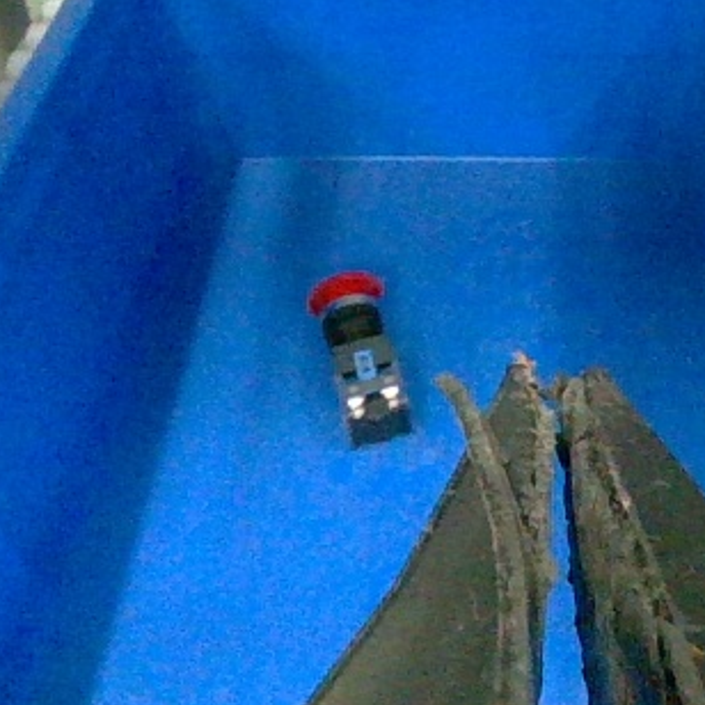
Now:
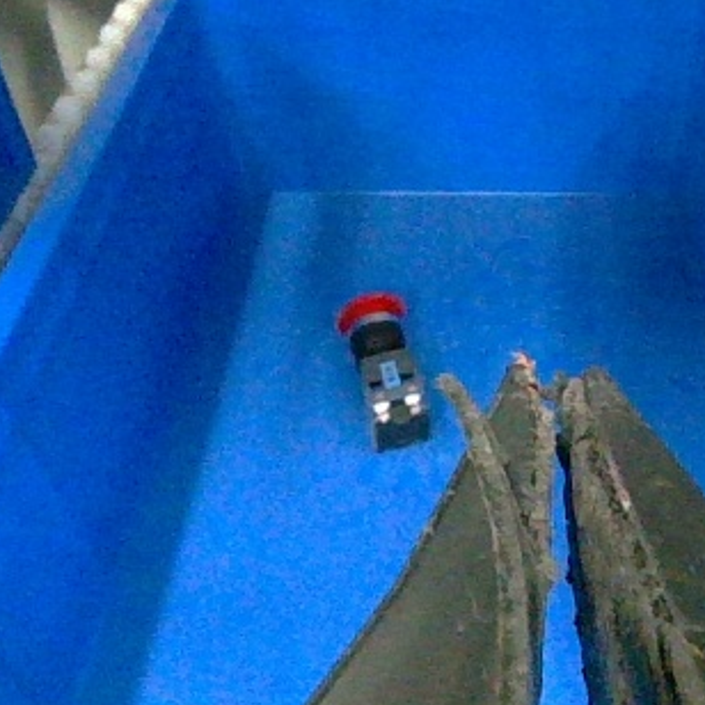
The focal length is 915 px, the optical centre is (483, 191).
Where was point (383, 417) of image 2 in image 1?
[357, 412]
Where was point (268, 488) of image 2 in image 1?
[233, 488]
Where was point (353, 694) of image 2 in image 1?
on the gripper
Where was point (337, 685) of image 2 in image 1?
on the gripper
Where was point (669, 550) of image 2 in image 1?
on the gripper
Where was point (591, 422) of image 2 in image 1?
on the gripper
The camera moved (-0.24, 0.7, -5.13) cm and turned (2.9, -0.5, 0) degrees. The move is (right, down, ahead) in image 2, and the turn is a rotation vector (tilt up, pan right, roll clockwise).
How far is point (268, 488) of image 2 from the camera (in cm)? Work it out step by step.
In image 1: (233, 488)
Lens distortion: small
Without the rotation = (233, 488) rotated by (-2.9, 0.5, 0) degrees = (237, 539)
Disparity in y = 539 − 488 = 51 px
Pixels from centre = 539 − 191 = 348 px
Depth = (focal length × move down − pixels from centre × move ahead) / disparity = (915 × 0.7 − 348 × (-5.13)) / 51 = (640.5 − (-1785.24)) / 51 = 2425.74 / 51 = 47.6 cm
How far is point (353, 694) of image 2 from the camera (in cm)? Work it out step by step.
In image 1: it moves with the camera, so can't triangulate
Estimated depth ≈ 5.8 cm
